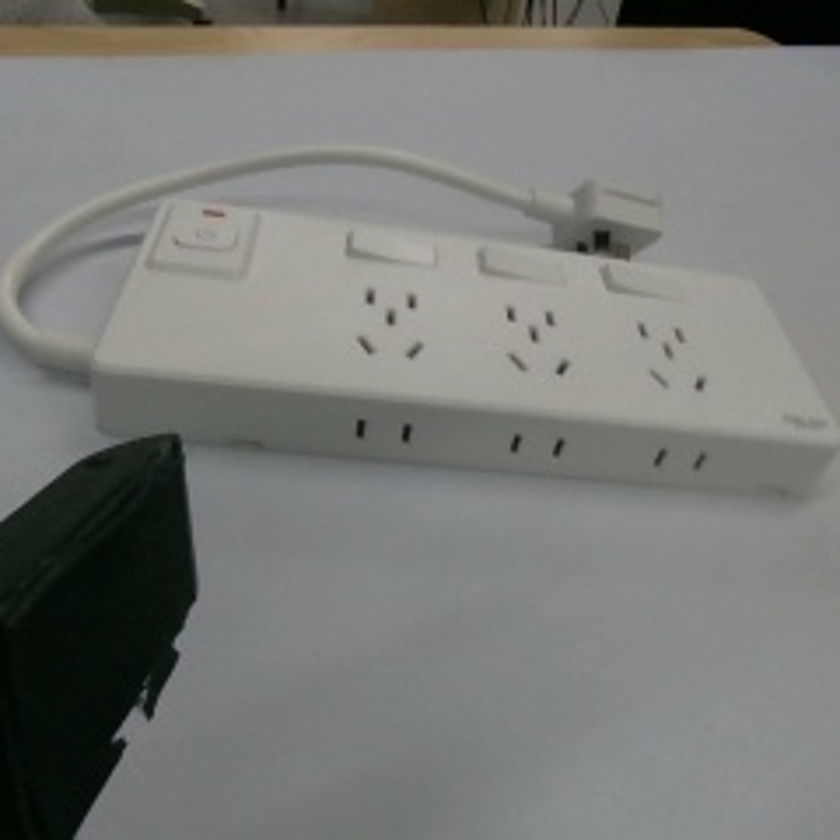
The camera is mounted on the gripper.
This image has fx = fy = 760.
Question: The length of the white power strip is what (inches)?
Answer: 8.3 inches

